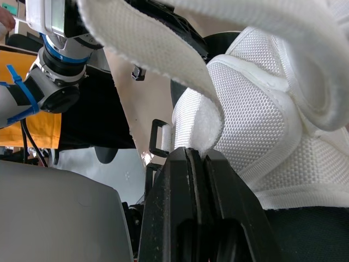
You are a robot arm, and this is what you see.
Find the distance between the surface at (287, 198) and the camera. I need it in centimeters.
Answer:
About 8.7 centimeters from the camera.
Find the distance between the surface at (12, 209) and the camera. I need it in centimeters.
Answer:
About 24.4 centimeters from the camera.
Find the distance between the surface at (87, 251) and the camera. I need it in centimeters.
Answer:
About 25.2 centimeters from the camera.
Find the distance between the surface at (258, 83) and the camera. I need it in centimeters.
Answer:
About 10.0 centimeters from the camera.
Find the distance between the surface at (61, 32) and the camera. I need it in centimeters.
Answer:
About 15.3 centimeters from the camera.
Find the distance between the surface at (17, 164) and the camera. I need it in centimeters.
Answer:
About 28.2 centimeters from the camera.
